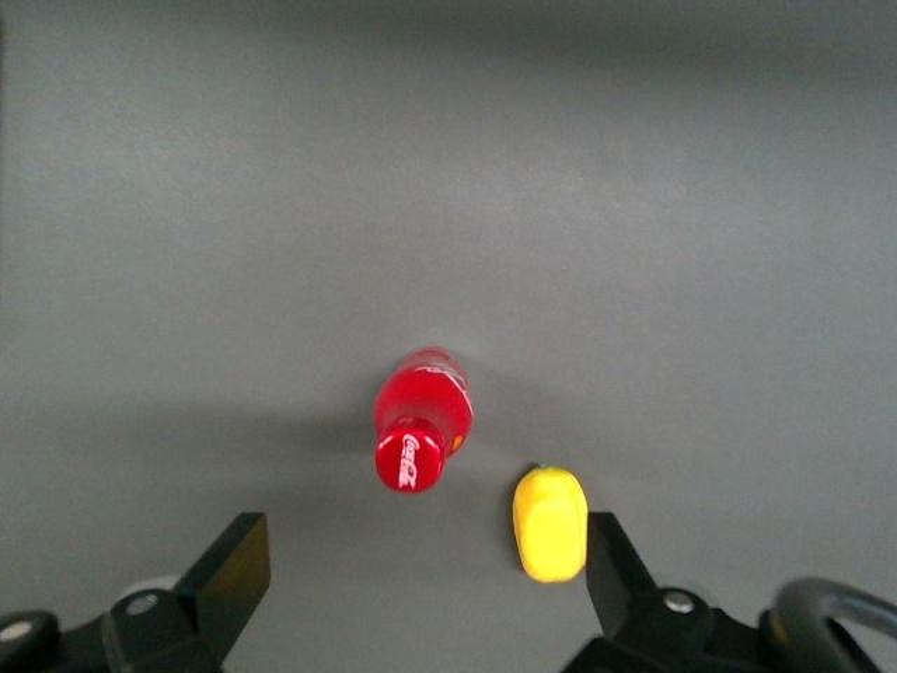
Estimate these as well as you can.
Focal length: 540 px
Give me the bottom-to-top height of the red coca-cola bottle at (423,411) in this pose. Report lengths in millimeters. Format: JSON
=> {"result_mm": 186}
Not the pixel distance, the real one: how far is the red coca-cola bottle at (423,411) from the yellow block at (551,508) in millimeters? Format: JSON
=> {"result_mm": 170}
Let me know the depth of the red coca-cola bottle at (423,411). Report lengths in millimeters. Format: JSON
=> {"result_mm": 225}
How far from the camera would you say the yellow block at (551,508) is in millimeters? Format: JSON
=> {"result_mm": 354}
